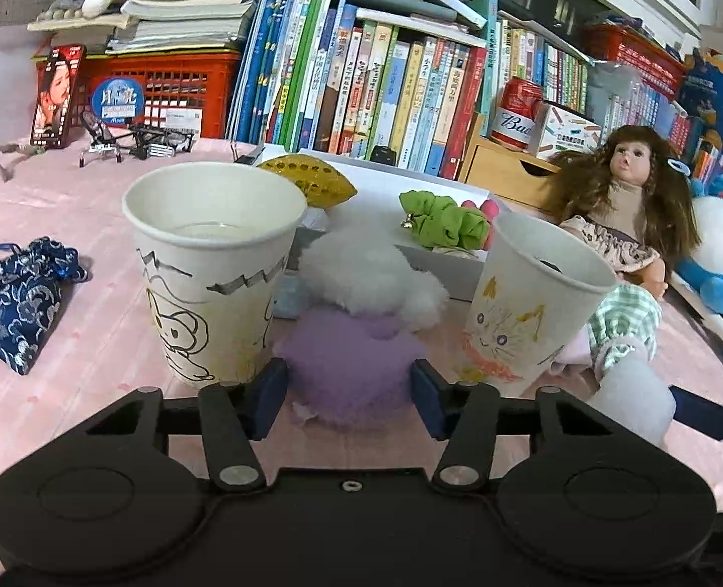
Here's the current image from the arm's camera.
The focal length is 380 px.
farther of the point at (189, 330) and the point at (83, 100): The point at (83, 100).
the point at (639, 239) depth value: 41 centimetres.
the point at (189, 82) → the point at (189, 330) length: 46 centimetres.
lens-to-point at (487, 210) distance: 31 centimetres.
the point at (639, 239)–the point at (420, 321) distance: 42 centimetres.
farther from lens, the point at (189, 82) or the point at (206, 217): The point at (189, 82).
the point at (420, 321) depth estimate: 20 centimetres.
